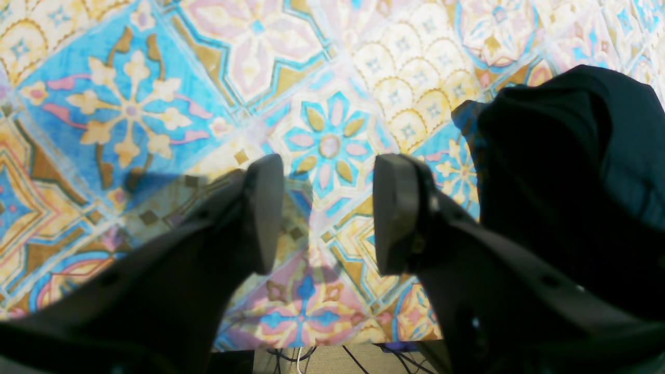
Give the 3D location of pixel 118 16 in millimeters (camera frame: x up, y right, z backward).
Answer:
(97, -122, -155)

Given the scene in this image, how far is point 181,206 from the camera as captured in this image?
17.8 centimetres

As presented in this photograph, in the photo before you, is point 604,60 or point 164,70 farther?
point 604,60

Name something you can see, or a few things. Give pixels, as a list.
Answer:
- T-shirt [572,171]

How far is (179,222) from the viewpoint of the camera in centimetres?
17.8

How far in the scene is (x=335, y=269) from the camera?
0.218 m

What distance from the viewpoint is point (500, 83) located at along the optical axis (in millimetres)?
243

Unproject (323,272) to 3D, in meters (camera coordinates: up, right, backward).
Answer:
(-0.063, -0.011, -0.215)

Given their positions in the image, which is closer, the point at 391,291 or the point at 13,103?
the point at 13,103

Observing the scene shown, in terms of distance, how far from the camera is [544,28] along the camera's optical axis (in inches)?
9.75

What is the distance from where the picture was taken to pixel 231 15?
0.171 meters

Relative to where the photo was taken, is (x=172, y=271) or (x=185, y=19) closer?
(x=172, y=271)

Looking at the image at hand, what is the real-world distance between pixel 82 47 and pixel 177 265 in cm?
16.5

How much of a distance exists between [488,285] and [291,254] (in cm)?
15.7

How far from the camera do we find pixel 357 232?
0.220 meters

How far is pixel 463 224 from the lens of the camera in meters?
0.080

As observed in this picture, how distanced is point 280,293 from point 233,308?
3.3 centimetres

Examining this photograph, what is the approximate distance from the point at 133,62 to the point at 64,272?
13.0 centimetres
